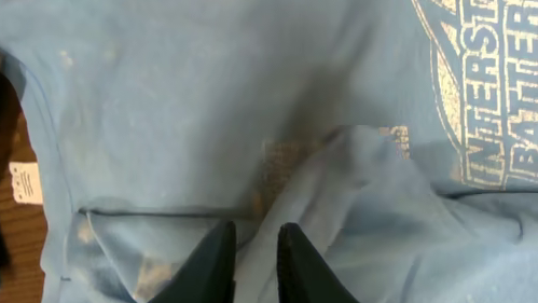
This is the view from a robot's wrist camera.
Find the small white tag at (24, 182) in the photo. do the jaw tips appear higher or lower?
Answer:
lower
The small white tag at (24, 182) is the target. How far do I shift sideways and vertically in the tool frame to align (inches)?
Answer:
5.8 in left, 2.5 in down
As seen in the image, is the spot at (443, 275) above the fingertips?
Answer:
no
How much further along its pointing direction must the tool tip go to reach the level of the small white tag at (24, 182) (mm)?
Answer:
106 mm
